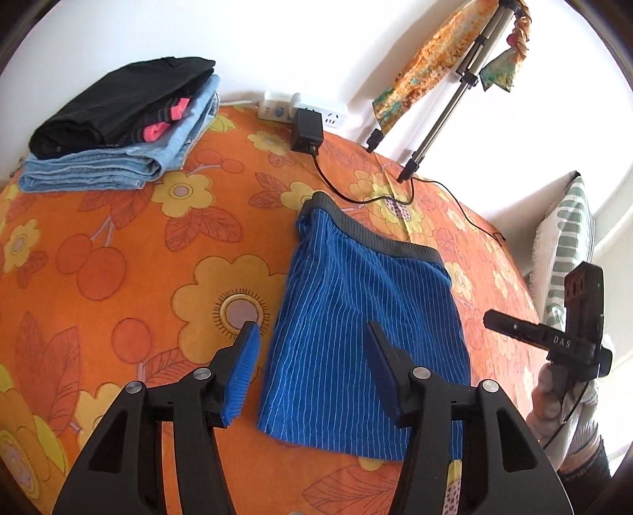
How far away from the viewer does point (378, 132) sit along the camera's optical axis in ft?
1.331

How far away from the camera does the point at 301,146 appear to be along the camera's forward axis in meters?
0.320

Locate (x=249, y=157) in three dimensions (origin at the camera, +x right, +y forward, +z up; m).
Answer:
(-0.081, 0.284, 0.136)

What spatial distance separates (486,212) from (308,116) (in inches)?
23.96

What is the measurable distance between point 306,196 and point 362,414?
0.232m

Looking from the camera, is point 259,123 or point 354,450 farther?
point 259,123

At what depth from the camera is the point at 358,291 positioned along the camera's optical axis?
21.3 cm

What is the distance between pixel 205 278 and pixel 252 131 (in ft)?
0.850

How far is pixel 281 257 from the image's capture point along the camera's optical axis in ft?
0.708

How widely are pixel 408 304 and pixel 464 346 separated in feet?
0.249

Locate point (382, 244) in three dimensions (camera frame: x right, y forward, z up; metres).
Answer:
(0.079, 0.265, 0.021)

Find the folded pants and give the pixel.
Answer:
(363, 333)

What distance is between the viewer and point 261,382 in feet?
0.485

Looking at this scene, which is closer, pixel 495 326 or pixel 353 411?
pixel 353 411

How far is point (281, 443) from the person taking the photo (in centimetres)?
12.8

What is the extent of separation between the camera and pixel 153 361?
127mm

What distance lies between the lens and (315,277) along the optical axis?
192 mm

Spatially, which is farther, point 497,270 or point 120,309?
point 497,270
